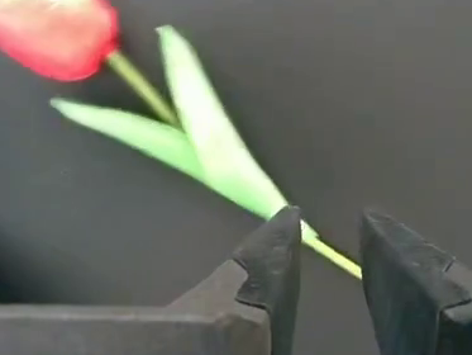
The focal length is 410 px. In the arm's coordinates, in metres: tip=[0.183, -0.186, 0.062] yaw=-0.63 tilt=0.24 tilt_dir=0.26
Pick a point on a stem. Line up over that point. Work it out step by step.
Stem: pixel (332, 258)
Where the gripper would land: (293, 170)
Offset right in the image ~ 0.019 m
Offset up in the image ~ -0.045 m
Image right, in the arm's axes = (cos(yaw), sin(yaw)) = (cos(-0.63), sin(-0.63)) = (0.808, -0.589)
Image up, in the arm's axes = (-sin(yaw), cos(yaw)) = (0.589, 0.808)
Move = offset right * image right + offset up * image up = 0.019 * (0.808, -0.589) + (-0.045) * (0.589, 0.808) = (-0.011, -0.048) m
New position = tip + move = (0.183, -0.186) + (-0.011, -0.048) = (0.172, -0.234) m
Distance to move = sqrt((-0.011)**2 + (-0.048)**2) = 0.049 m
Lined up to begin with (within 0.02 m)? 0.049 >= 0.02, so no
